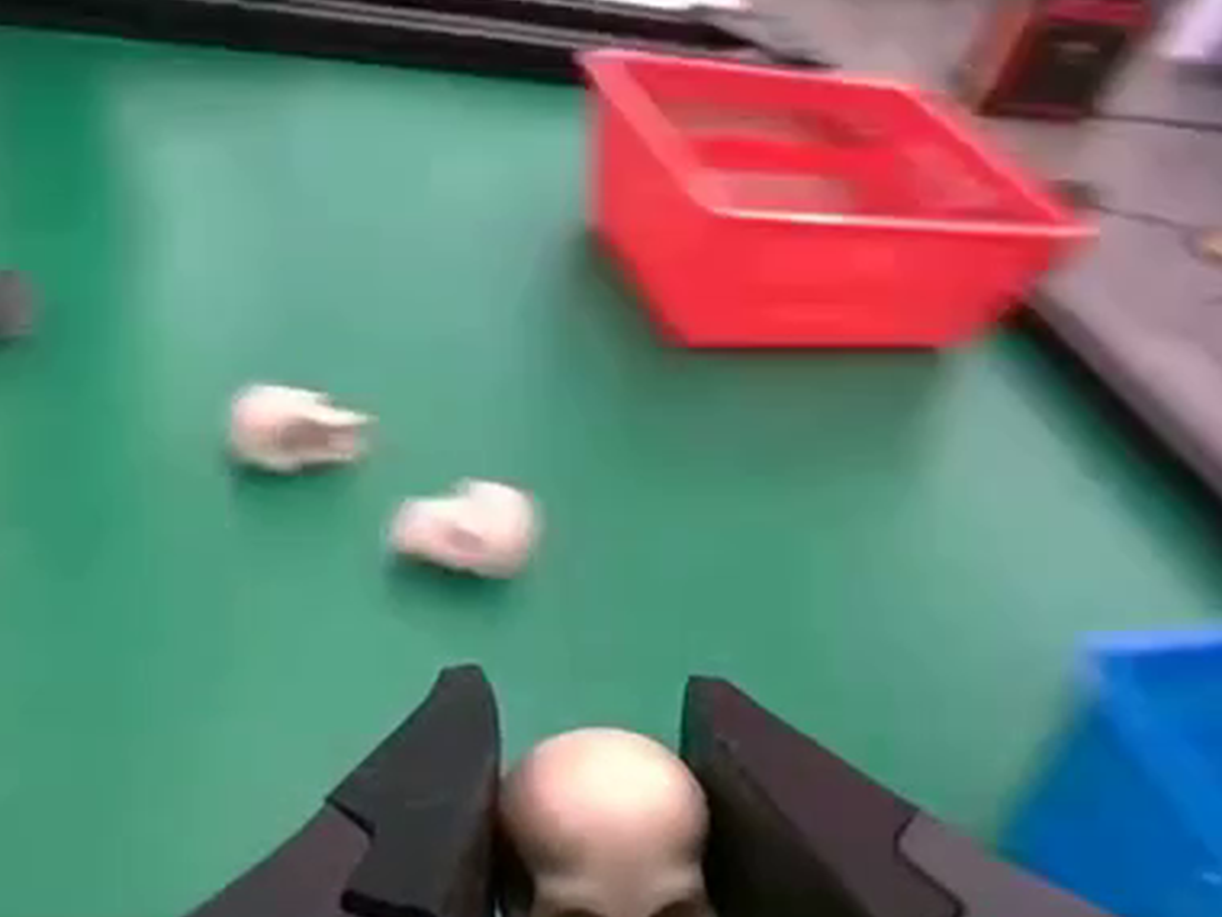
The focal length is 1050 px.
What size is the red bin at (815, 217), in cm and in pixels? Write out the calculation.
True span: about 16.2 cm
Edge pixels: (593, 199), (1056, 199)
Span in pixels = 1056 - 593 = 463 px
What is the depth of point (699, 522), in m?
0.284
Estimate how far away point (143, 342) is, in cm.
28.6
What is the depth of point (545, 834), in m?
0.082
